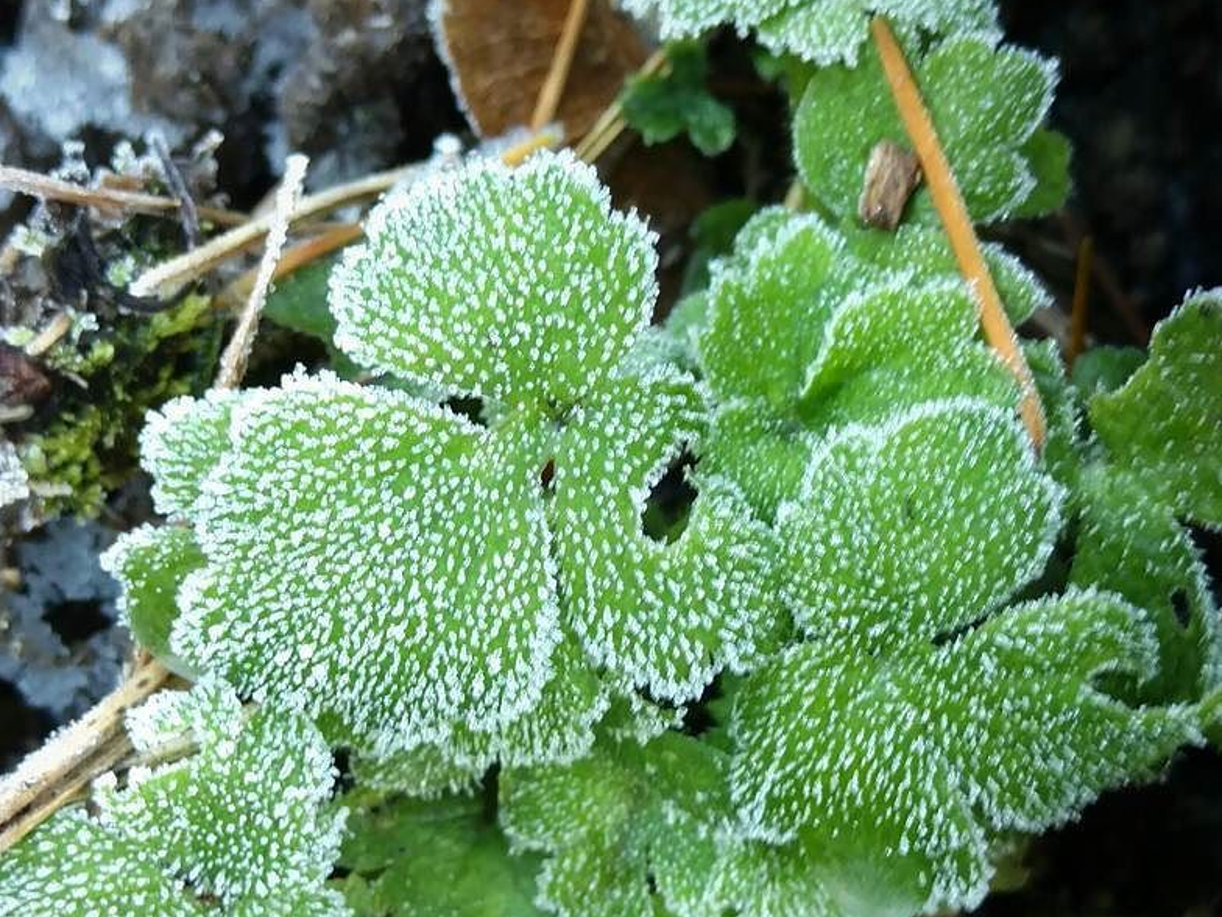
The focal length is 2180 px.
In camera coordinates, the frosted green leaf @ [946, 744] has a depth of 0.157 metres.
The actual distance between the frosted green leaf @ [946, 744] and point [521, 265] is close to 0.046 metres.
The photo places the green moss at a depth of 0.180 metres.
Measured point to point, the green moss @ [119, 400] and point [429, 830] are 0.044 metres apart.
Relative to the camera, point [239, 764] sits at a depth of 0.161 metres.
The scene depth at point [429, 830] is 0.175 metres.
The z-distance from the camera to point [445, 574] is 0.154 metres.
